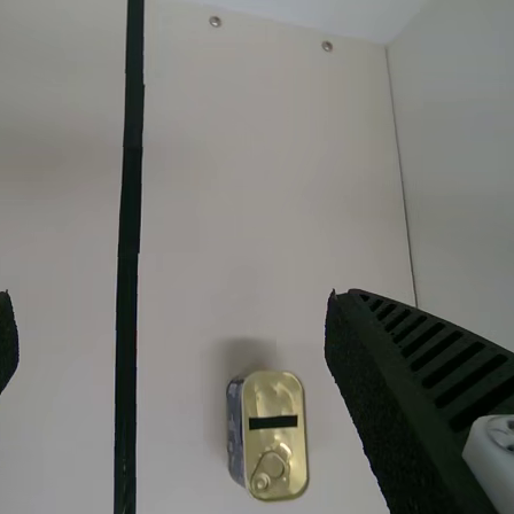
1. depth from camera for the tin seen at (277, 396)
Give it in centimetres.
around 37.2 centimetres
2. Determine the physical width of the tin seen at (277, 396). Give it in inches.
around 2.6 inches
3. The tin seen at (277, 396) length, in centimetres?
around 10.0 centimetres
